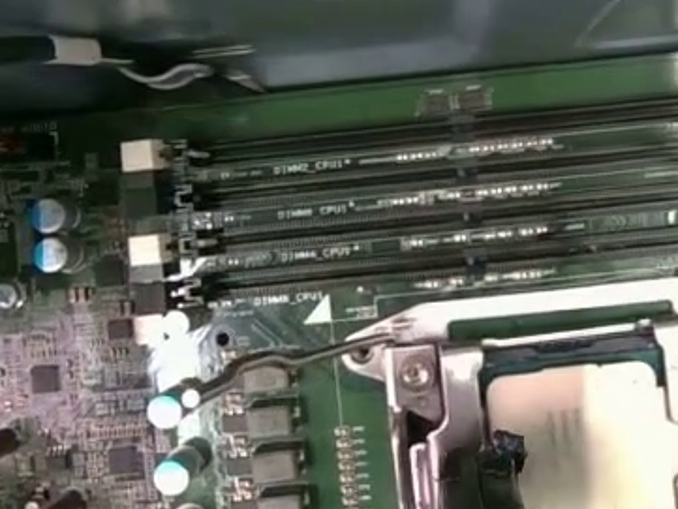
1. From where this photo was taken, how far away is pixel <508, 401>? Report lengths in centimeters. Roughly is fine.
Roughly 17 cm
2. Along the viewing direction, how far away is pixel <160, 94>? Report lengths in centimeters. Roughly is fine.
Roughly 18 cm
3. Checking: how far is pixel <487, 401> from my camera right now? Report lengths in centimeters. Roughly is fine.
Roughly 17 cm
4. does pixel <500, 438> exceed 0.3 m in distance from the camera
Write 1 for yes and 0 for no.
0
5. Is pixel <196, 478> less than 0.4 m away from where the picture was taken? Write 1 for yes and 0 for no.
1
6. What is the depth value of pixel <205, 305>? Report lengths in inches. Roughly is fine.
Roughly 7 in
